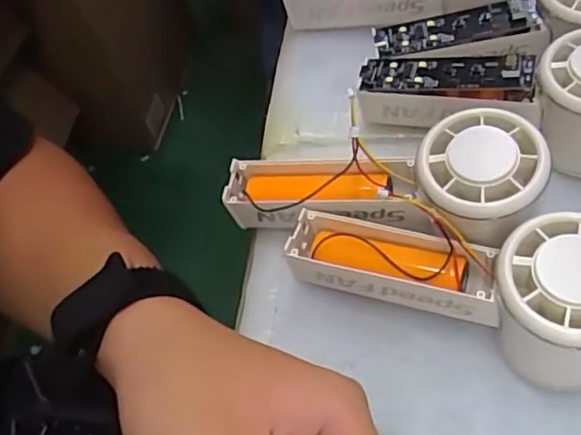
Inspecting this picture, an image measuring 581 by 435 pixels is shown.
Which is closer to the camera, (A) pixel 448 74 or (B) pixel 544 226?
(B) pixel 544 226

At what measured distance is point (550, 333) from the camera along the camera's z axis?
0.677 ft

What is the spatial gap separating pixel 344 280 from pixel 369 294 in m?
0.014

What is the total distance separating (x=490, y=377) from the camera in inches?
9.91

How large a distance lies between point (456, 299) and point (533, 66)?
12.9cm

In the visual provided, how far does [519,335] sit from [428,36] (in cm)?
17.1

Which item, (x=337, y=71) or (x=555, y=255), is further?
(x=337, y=71)

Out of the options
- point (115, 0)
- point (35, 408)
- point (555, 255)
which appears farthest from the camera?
point (115, 0)

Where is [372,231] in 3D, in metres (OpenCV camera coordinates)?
(0.038, 0.007, 0.271)

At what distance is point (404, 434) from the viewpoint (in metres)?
0.247

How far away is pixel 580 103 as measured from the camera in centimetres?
25.4

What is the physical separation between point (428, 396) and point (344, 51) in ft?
0.708

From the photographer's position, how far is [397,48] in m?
0.324

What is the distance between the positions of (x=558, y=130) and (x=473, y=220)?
3.66 inches

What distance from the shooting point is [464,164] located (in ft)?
0.802

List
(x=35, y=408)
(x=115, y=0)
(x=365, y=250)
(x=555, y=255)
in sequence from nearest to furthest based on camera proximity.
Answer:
(x=555, y=255), (x=35, y=408), (x=365, y=250), (x=115, y=0)

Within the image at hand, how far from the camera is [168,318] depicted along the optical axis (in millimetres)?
243

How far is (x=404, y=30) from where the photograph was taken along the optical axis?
1.070ft

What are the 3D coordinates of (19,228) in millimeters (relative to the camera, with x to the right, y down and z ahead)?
(-132, 5, 320)

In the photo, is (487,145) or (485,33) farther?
(485,33)

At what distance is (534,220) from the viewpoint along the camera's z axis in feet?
0.754

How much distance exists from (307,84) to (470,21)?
0.352 ft

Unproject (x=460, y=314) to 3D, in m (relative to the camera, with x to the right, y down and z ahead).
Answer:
(0.075, 0.043, 0.253)
